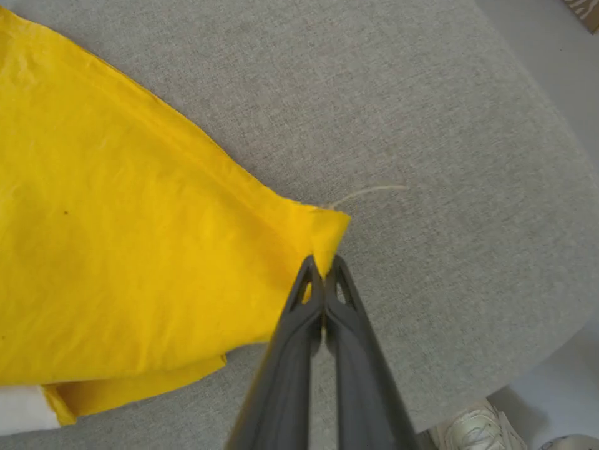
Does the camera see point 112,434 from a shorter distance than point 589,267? nope
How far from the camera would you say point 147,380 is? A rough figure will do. 17 cm
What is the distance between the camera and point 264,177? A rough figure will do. 17 cm
